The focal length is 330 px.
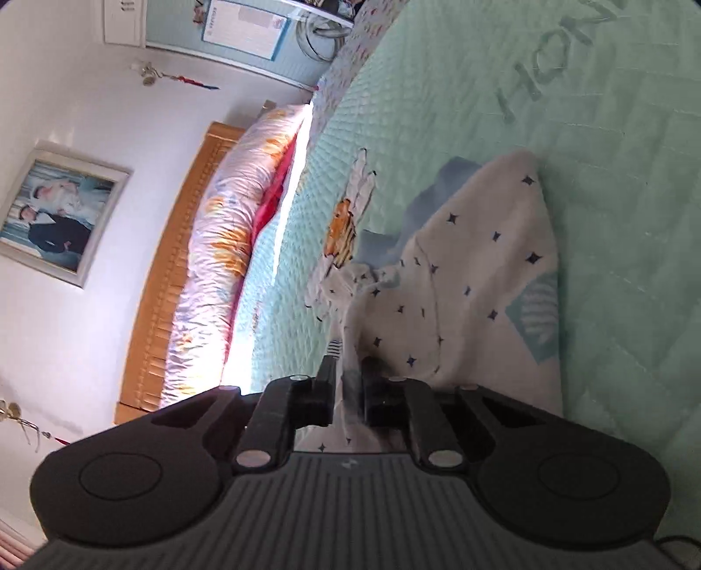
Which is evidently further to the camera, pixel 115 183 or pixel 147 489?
pixel 115 183

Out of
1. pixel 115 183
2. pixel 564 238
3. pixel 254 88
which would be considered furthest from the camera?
pixel 254 88

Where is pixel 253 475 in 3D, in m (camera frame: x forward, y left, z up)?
(0.053, 0.019, -0.036)

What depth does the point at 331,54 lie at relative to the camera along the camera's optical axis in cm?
195.2

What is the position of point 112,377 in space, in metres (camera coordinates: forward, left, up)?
(1.332, 1.256, -0.480)

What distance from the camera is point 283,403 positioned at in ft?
0.263

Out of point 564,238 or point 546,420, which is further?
point 564,238

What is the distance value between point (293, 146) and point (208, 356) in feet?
3.170

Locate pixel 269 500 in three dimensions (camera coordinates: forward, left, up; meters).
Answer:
(0.049, 0.015, -0.039)

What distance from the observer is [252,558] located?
0.129 ft

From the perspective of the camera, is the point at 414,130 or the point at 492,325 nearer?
the point at 492,325

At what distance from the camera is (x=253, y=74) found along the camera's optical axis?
6.943 feet

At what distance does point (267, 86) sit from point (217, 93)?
413 millimetres

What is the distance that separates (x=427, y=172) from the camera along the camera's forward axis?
0.189 metres

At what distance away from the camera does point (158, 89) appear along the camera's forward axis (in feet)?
5.721

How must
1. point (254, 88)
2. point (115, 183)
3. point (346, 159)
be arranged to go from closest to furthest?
point (346, 159), point (115, 183), point (254, 88)

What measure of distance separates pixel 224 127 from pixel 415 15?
1.785 m

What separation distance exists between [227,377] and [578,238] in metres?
1.086

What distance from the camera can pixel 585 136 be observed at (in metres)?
0.083

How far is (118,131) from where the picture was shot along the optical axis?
1.575 m

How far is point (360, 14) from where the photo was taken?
921 millimetres

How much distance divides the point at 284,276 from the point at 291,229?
0.404 ft

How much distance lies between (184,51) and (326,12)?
1204 mm
